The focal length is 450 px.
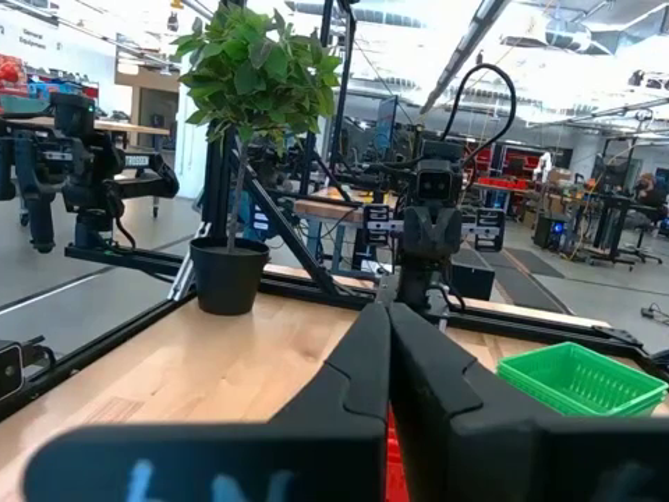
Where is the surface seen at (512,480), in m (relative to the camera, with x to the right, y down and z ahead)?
(0.018, 0.024, 0.046)

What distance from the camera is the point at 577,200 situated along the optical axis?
14.223ft

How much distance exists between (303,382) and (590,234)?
4712 millimetres

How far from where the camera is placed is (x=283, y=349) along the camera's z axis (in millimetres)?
581

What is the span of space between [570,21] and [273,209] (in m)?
3.794

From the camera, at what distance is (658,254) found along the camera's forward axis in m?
4.546

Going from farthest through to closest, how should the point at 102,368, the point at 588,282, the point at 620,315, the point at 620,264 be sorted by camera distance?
1. the point at 620,264
2. the point at 588,282
3. the point at 620,315
4. the point at 102,368

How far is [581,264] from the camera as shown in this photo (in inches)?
169.13

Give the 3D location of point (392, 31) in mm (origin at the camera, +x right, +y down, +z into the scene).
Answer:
(500, -1890, 3892)

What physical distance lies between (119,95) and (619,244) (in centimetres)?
505.7

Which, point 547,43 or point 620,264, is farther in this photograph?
point 620,264

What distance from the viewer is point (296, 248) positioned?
75.6 centimetres

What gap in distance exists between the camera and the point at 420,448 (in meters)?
0.080

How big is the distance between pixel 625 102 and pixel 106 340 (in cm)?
493.5

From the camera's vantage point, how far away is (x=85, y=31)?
374.4cm

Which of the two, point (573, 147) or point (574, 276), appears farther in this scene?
point (573, 147)

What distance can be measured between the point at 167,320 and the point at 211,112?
0.280 metres

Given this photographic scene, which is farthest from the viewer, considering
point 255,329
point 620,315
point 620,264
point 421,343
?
point 620,264

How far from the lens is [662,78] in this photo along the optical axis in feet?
12.755

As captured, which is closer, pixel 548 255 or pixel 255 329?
pixel 255 329

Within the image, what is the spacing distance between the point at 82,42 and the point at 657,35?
4.523 metres

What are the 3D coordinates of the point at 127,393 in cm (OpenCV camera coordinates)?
(-20.0, 13.8, 44.4)

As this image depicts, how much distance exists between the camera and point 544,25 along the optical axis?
11.859 feet
